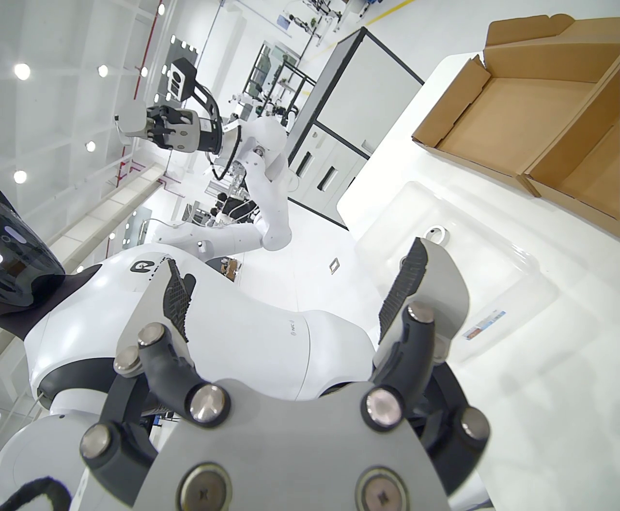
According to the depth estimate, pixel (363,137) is 3.2ft from the camera.
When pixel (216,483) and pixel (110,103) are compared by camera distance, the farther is pixel (110,103).
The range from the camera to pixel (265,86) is 14.2ft.
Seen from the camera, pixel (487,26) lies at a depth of 4.6ft.
